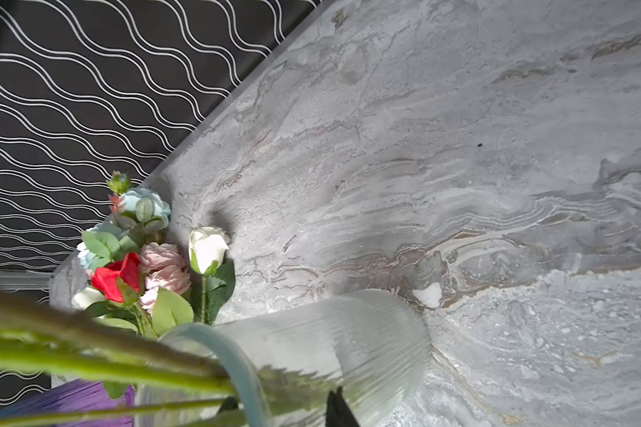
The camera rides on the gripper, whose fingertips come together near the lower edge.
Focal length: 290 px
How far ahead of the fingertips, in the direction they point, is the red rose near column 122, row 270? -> 0.234 metres
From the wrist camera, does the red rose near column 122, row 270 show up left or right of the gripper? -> left
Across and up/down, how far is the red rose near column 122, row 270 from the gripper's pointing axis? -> 0.186 metres to the left, then 0.088 metres down
